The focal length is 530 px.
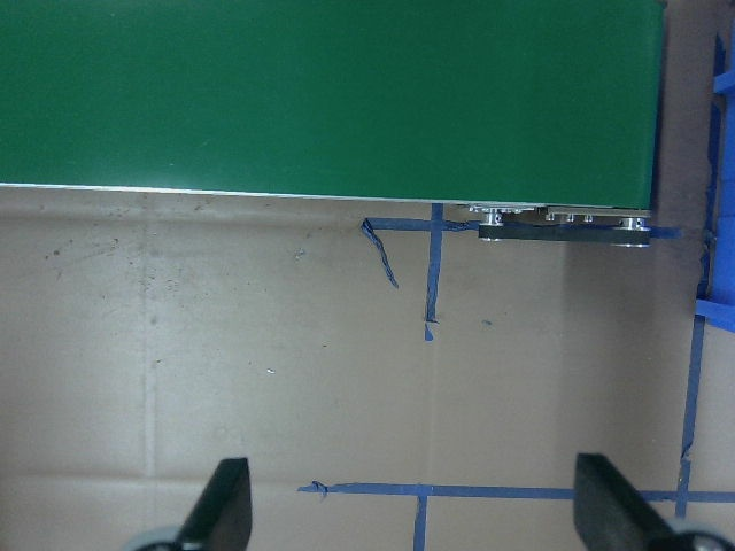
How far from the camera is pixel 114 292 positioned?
0.468 meters

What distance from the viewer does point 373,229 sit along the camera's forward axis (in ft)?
1.525

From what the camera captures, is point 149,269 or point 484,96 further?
point 149,269

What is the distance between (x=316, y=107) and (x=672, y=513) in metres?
0.477

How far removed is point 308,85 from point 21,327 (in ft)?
1.088

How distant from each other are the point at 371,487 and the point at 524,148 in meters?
0.320

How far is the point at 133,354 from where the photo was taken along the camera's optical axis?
47.3 centimetres

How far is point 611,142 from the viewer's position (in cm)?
39.1

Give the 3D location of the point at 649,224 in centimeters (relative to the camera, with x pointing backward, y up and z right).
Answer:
(-46.6, 4.5, 24.4)

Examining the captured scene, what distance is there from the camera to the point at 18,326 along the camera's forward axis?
1.540ft

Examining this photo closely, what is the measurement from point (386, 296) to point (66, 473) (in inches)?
13.05

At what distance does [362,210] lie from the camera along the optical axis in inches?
18.24

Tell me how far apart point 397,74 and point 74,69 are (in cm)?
23.4

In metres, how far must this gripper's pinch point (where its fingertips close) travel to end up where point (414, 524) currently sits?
0.370

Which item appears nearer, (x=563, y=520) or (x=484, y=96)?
(x=484, y=96)

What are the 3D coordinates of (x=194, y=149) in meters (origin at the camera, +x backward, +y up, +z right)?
(-0.389, 0.092, -0.127)

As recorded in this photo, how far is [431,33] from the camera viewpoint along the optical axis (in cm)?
38.3

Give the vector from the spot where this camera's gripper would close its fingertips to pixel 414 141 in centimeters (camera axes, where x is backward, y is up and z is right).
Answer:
(-22.9, 15.5, 2.0)

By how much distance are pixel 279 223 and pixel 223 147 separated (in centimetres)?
9.3

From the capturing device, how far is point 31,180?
388mm

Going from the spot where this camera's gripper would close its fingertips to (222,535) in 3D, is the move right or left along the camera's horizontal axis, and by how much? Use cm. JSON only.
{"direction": "left", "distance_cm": 4.5}

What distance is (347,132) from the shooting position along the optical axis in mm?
389

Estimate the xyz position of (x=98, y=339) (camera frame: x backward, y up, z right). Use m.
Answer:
(-0.471, -0.056, -0.240)

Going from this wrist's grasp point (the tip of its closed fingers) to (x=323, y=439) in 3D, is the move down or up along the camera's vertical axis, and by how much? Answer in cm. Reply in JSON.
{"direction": "down", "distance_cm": 9.0}

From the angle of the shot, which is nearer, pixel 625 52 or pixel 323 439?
pixel 625 52
